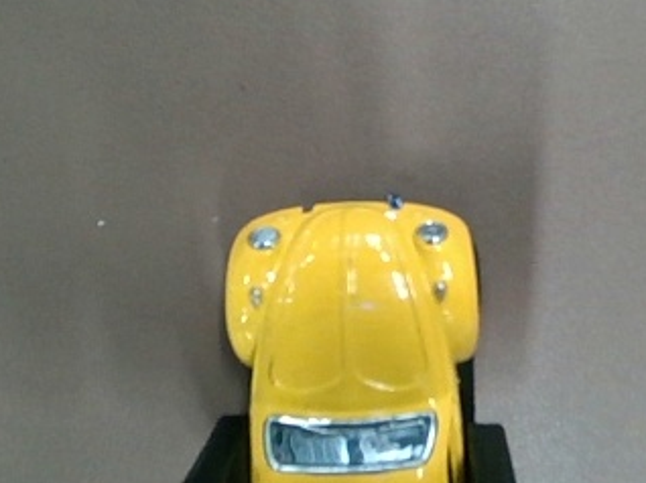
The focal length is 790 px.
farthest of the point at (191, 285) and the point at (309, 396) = The point at (191, 285)
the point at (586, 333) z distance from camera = 16 centimetres
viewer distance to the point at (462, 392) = 16 centimetres
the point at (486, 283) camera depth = 16 centimetres
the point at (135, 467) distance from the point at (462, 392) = 7 centimetres
